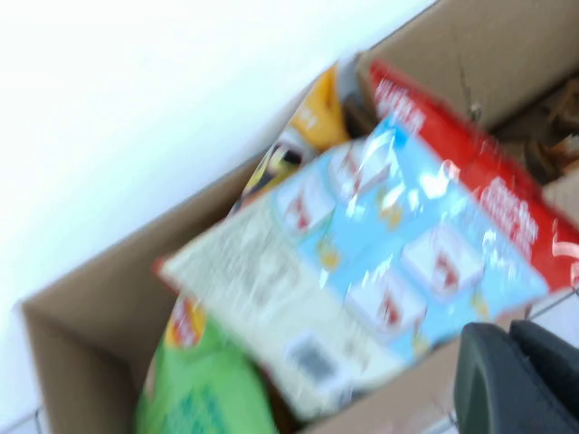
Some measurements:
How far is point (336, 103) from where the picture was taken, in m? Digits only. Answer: 0.414
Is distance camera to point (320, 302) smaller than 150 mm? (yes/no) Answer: No.
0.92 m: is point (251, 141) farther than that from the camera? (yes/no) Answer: No.
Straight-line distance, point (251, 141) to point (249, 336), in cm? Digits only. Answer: 16.7
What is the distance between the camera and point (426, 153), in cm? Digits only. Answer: 30.8
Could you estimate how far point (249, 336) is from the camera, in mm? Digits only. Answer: 345
